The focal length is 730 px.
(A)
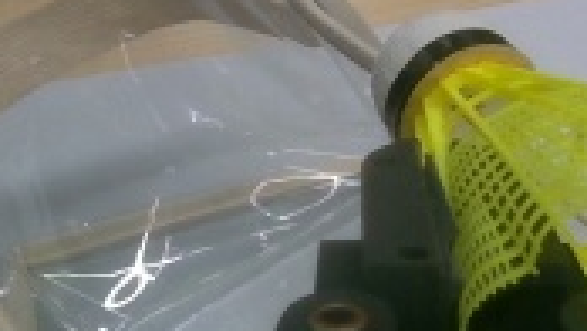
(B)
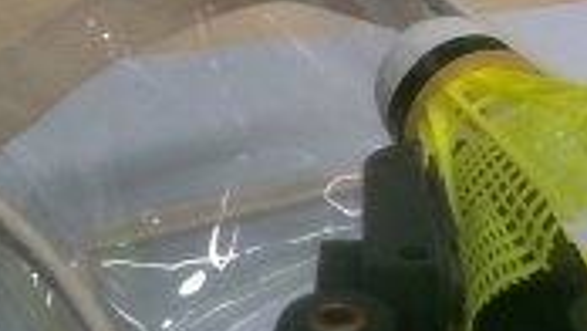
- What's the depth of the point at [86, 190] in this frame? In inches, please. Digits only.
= 12.6
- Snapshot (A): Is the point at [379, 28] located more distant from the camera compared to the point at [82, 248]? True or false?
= true
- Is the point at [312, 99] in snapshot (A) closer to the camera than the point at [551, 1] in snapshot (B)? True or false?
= true
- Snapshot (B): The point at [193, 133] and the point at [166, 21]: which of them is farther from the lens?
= point at [193, 133]
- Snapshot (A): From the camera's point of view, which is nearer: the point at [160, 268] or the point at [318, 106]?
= point at [160, 268]
